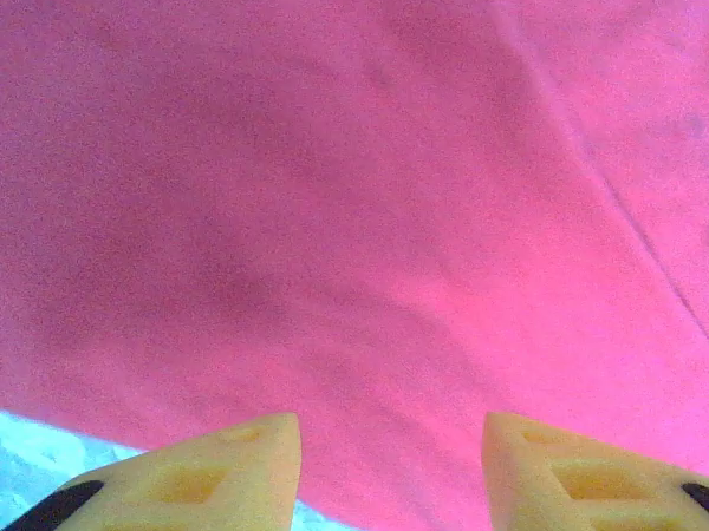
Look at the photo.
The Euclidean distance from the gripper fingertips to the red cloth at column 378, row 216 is 0.050 metres.
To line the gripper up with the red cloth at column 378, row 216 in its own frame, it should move 0.003 metres to the left and 0.034 metres up.
